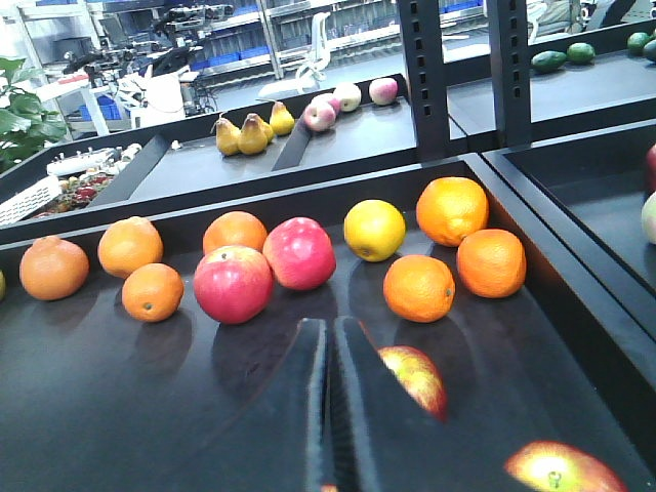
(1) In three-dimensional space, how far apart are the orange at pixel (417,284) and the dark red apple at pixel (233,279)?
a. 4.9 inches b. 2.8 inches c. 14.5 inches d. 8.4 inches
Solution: d
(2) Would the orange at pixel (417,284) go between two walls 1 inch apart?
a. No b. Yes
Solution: a
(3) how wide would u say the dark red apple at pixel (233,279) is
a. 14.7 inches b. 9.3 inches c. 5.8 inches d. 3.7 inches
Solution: d
